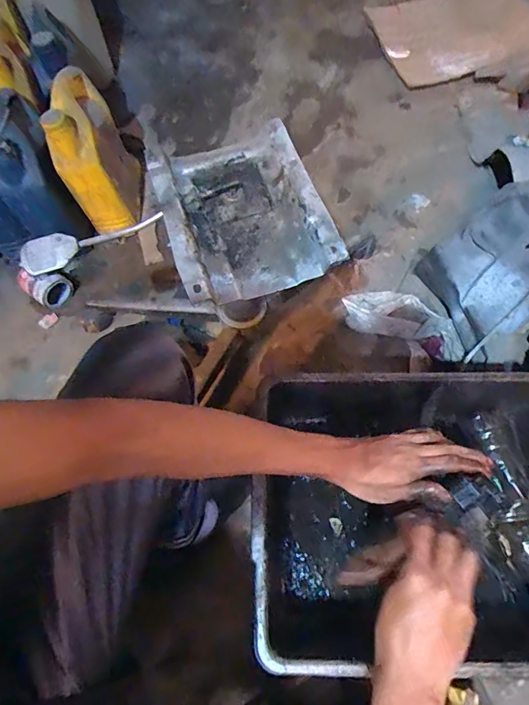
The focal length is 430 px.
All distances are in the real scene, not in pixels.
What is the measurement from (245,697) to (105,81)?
1.429m

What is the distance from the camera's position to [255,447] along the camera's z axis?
376 mm

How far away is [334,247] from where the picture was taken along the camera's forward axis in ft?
1.511

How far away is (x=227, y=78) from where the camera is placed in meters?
1.056

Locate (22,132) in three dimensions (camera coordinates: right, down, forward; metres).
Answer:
(-0.414, -0.376, 0.733)

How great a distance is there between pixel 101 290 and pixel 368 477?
0.702 meters

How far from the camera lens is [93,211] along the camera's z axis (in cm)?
92.1

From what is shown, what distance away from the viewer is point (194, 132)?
1169 millimetres

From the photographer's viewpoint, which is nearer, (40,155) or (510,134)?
(40,155)

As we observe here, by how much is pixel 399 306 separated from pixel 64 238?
25.06 inches

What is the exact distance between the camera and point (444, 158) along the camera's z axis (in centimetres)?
104.0

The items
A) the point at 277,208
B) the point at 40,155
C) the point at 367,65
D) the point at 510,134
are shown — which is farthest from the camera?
the point at 367,65

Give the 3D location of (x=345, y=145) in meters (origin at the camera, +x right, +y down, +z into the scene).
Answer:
(0.201, -0.512, 1.060)

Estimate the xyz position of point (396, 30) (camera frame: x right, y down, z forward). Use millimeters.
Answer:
(387, -941, 1254)

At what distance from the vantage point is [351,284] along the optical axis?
905mm

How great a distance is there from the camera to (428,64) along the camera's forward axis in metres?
1.175

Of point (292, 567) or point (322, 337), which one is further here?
point (322, 337)

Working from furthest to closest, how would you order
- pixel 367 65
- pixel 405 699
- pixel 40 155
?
1. pixel 367 65
2. pixel 40 155
3. pixel 405 699

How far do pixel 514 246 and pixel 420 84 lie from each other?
0.685m

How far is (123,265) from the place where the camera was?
949 millimetres

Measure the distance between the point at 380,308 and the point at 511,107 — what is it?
69.4cm

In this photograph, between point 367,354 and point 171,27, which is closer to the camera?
point 367,354

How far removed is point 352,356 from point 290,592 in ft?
1.565
